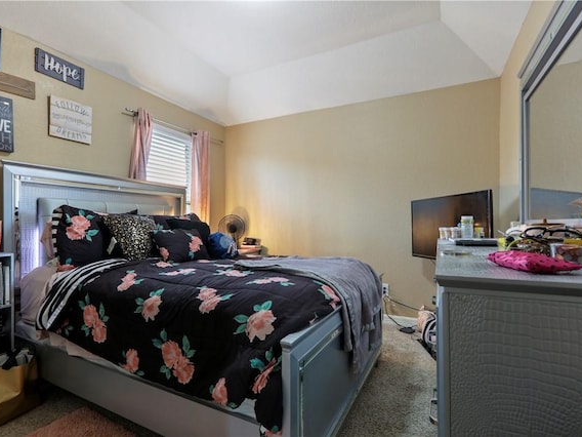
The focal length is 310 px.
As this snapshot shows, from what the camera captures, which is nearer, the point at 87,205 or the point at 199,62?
the point at 87,205

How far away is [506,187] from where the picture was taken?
2.75 m

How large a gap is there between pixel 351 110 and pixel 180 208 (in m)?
2.35

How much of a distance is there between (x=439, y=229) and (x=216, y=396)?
2294mm

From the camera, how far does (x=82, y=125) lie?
2.61m

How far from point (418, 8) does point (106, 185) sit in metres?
3.14

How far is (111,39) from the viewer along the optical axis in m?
2.62

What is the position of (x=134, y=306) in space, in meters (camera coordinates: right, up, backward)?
(-0.76, -0.43, -1.47)

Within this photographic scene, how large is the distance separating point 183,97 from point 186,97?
42 millimetres

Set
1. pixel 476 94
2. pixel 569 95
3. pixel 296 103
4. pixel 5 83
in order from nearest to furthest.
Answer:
pixel 569 95 → pixel 5 83 → pixel 476 94 → pixel 296 103

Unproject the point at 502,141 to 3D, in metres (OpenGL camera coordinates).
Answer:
(1.95, 0.72, -2.89)

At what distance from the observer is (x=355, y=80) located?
11.3 feet

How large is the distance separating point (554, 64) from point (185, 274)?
2224 millimetres

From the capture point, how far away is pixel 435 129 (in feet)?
10.8

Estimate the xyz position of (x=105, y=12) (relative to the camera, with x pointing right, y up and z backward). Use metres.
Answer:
(-1.52, 1.67, -2.45)

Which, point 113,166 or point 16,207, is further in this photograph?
point 113,166

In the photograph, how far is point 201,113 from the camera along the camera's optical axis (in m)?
3.97

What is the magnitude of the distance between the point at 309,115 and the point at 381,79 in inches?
37.5

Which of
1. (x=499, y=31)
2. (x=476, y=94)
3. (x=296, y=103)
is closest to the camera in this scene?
(x=499, y=31)

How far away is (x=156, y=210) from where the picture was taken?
3222 millimetres

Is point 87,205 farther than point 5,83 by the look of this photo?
Yes

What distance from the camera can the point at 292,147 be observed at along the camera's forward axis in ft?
13.2

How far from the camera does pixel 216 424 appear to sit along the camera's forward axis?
1273 millimetres
